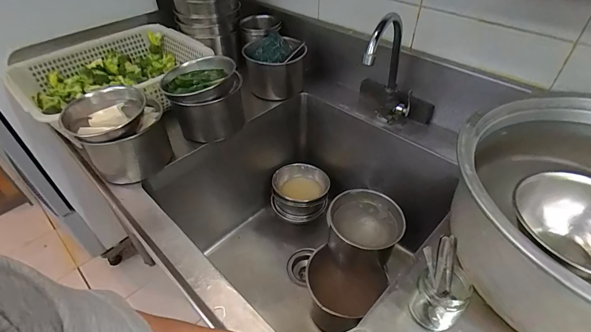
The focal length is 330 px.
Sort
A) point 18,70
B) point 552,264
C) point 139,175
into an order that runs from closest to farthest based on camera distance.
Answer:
point 552,264 → point 139,175 → point 18,70

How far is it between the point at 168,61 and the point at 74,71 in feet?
0.758

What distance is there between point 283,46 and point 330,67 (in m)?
0.158

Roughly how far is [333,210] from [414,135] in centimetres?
27.7

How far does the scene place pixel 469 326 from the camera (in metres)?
0.464

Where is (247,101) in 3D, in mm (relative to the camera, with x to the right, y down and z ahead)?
(-135, -180, 920)

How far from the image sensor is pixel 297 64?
0.842 metres

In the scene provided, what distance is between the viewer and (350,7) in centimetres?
96.0

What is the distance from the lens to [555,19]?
619mm

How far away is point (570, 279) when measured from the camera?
33.3 cm

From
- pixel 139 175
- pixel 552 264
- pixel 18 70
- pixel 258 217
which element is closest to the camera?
pixel 552 264

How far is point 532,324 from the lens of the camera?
424mm

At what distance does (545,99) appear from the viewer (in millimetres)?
568

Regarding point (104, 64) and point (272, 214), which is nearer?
point (104, 64)

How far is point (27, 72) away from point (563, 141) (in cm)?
115.6

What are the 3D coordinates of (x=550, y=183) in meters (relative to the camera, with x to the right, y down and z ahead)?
(0.316, 0.022, 0.409)

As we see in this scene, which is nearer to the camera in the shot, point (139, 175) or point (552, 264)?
point (552, 264)

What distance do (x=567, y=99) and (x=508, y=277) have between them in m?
0.352

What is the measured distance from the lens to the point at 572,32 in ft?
2.014

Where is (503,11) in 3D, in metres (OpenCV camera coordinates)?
(0.411, -0.307, 0.651)

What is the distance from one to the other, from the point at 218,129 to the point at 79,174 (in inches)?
20.23

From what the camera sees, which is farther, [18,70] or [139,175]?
[18,70]

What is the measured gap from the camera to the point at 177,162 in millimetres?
744
